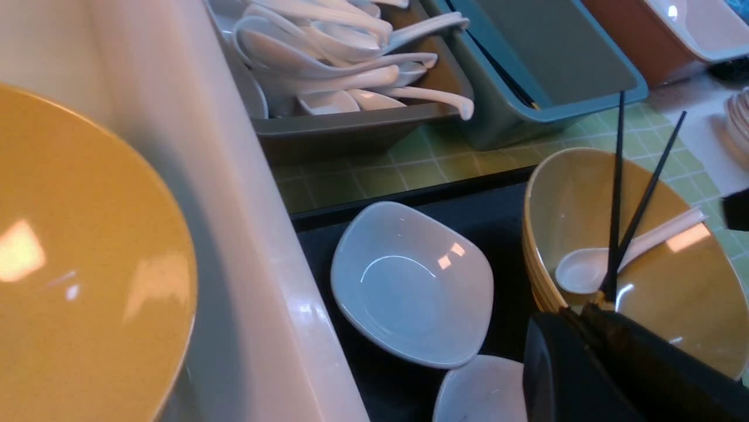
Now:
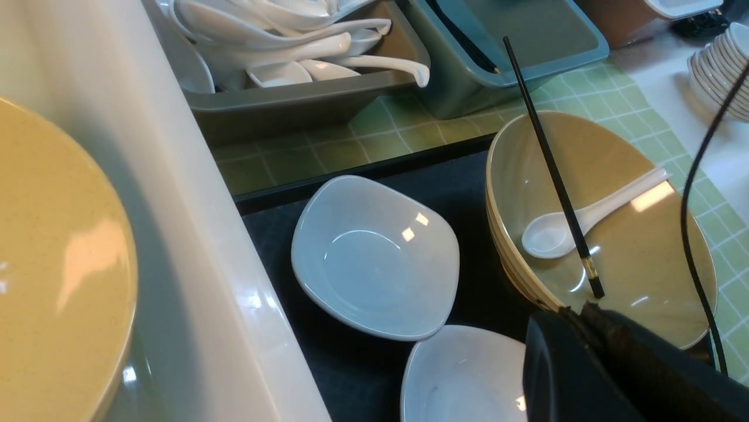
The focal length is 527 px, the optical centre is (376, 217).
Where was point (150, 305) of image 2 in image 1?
[200, 317]
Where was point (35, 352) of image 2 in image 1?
[96, 357]
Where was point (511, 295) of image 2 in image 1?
hidden
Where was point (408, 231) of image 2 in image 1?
[445, 259]
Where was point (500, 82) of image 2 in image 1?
[540, 117]
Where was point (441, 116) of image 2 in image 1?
[478, 147]
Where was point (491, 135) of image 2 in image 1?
[527, 168]
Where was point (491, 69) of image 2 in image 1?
[529, 104]
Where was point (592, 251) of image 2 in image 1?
[625, 288]
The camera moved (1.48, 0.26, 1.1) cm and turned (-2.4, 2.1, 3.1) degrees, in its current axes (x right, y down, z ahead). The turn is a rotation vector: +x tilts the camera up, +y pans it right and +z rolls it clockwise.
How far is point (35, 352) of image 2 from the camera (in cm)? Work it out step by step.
In image 1: (96, 357)
Lens distortion: small
With the camera's turn undone = (96, 357) rotated by (2.4, -2.1, -3.1) degrees = (82, 352)
Parallax in x = 82 − 35 = 47 px
Pixels from centre = 82 − 376 = -294 px
Depth = (focal length × move right − pixels from centre × move ahead) / parallax = (527 × 1.48 − (-294) × 1.1) / 47 = (779.96 − (-323.4)) / 47 = 1103.36 / 47 = 23.5 cm
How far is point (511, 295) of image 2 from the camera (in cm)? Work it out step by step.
In image 1: hidden, so can't triangulate
Depth ≈ 45.2 cm
